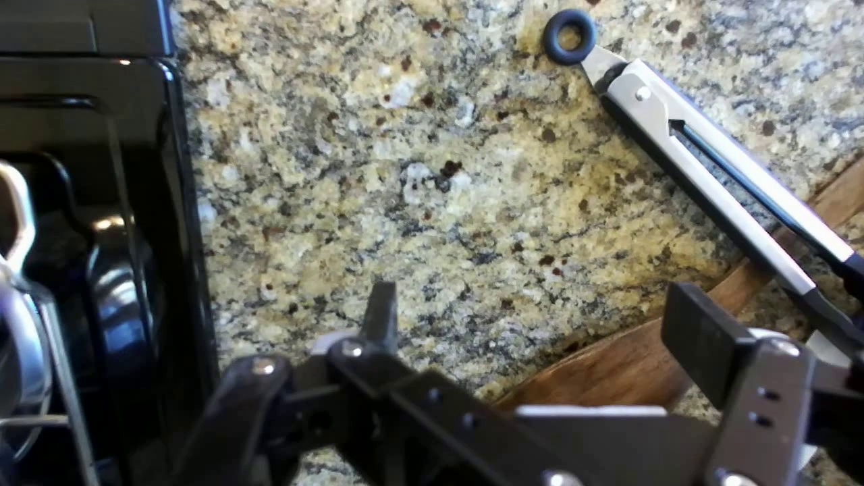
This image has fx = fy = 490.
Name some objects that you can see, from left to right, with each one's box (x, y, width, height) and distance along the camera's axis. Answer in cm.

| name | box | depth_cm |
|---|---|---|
| metal kitchen tongs | [0, 159, 99, 327] | 25.1 |
| wooden spoon | [497, 159, 367, 251] | 25.8 |
| metal kitchen tongs | [543, 10, 321, 346] | 22.1 |

